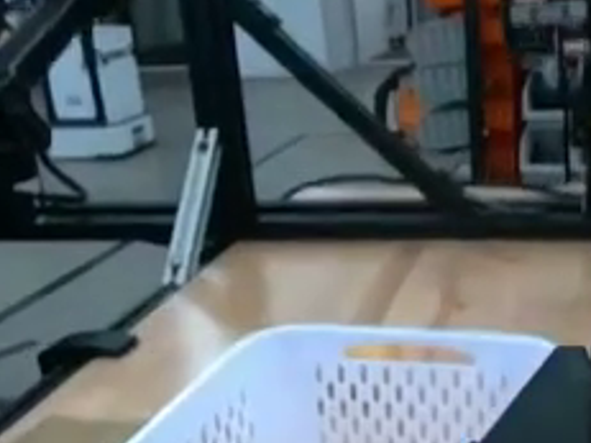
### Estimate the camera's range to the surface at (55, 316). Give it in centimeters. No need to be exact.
295

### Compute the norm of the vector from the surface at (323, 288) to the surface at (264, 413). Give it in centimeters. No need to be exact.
28

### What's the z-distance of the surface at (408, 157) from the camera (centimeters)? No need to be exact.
74

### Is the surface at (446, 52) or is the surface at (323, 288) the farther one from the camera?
surface at (446, 52)

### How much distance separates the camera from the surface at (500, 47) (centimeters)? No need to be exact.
244

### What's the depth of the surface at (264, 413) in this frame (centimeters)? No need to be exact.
39

